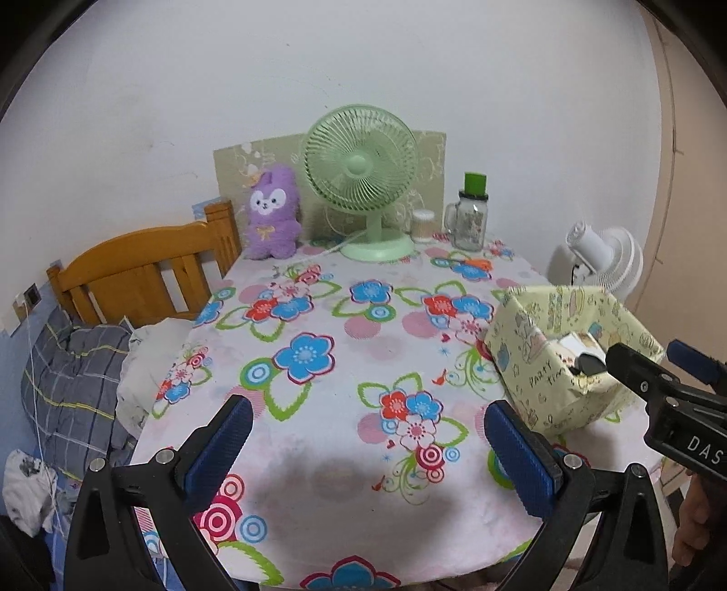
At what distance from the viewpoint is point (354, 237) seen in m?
0.617

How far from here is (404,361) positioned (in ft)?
1.157

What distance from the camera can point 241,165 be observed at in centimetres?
58.1

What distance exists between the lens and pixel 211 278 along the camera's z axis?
742 mm

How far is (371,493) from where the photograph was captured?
21.7cm

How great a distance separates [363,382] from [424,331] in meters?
0.126

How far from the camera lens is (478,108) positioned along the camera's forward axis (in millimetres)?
537

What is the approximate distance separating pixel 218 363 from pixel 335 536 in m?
0.279

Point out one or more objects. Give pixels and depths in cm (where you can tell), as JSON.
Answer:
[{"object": "cotton-swab tub", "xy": [422, 224], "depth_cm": 65.1}, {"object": "green desk fan", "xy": [361, 181], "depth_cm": 45.4}, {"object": "glass jar", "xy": [470, 223]}, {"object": "purple plush toy", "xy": [272, 213], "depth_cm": 57.6}]

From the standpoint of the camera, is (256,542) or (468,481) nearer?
(256,542)

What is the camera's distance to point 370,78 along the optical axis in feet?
1.599

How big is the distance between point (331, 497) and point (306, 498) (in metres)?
0.023

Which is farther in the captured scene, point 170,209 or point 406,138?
point 170,209

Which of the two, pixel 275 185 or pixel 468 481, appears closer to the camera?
pixel 468 481

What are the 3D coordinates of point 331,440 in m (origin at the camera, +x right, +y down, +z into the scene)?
(-0.036, 0.125, 0.263)

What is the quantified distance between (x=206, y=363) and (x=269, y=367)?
0.103 m

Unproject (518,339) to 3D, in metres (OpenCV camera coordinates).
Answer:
(0.163, 0.024, 0.269)

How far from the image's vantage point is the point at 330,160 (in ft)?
1.430
